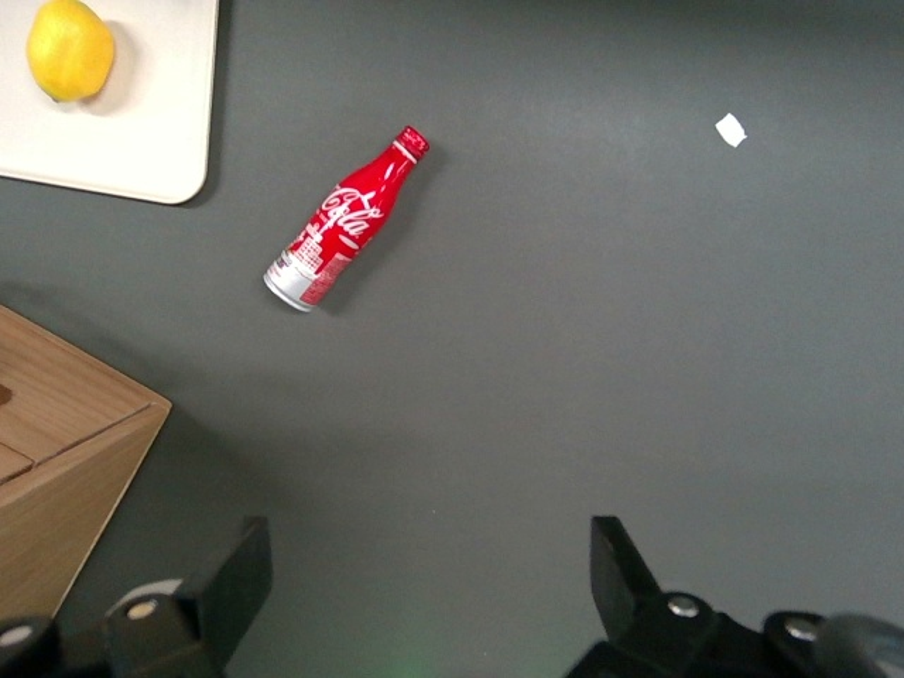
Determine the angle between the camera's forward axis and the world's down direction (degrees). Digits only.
11
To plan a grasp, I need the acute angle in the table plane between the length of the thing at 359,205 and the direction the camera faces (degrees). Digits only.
42
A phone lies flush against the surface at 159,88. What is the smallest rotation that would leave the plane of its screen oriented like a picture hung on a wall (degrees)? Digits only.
89
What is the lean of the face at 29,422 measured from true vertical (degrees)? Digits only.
0
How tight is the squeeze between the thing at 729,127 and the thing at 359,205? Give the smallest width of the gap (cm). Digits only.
26.9
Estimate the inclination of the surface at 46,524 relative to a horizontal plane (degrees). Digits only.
89
